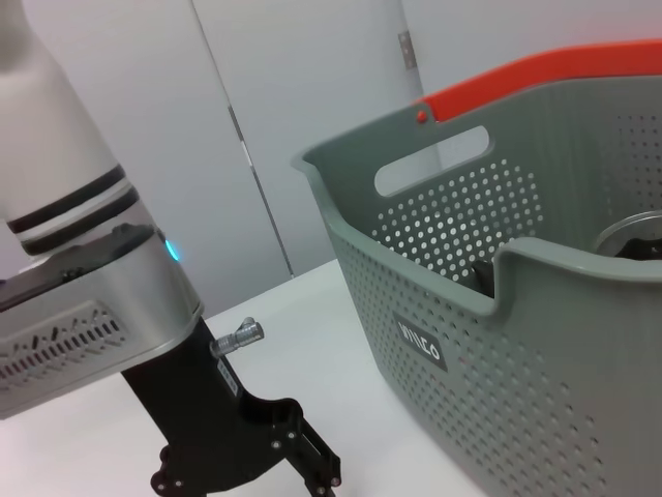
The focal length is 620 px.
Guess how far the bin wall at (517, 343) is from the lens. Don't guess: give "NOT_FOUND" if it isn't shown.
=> 251mm
